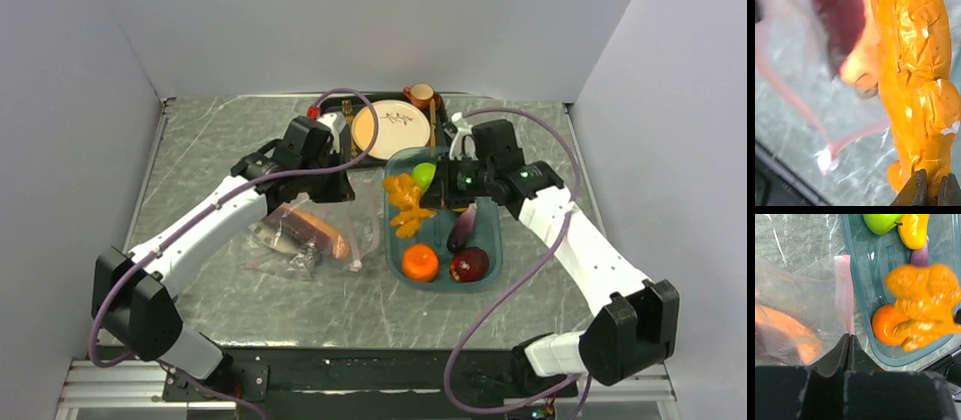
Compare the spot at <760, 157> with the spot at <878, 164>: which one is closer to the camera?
spot at <878, 164>
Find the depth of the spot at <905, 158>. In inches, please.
5.9
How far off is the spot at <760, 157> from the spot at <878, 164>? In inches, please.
8.2
